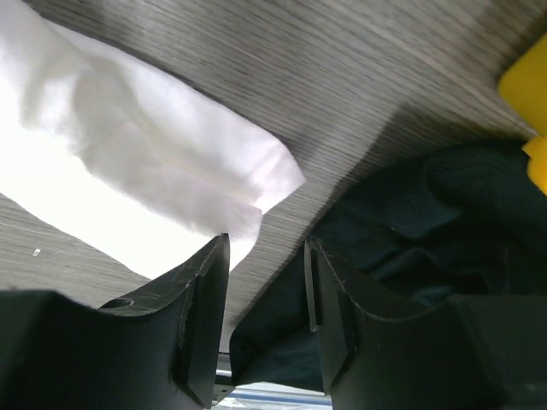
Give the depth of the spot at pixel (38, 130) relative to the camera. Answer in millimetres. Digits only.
115
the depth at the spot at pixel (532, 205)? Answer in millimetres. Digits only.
189
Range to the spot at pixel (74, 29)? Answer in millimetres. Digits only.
119
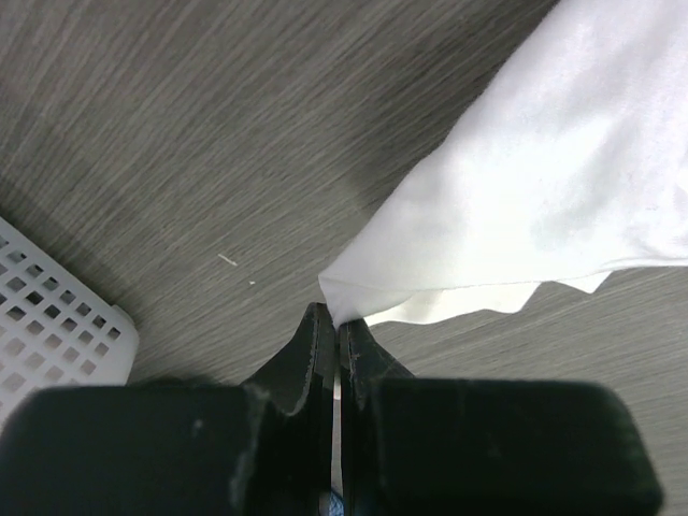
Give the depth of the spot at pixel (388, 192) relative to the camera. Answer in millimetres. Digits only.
181
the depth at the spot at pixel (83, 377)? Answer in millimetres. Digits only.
209
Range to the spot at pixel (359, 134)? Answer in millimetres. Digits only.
169
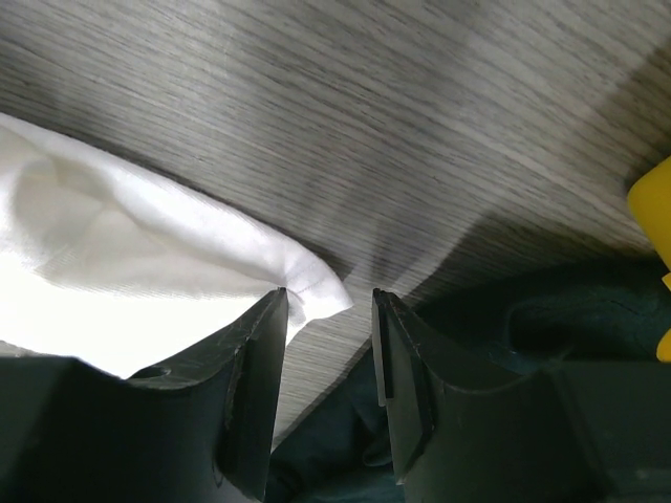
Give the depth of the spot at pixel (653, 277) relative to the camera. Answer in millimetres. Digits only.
135
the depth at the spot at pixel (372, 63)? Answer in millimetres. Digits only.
98
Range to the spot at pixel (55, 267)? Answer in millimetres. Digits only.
117
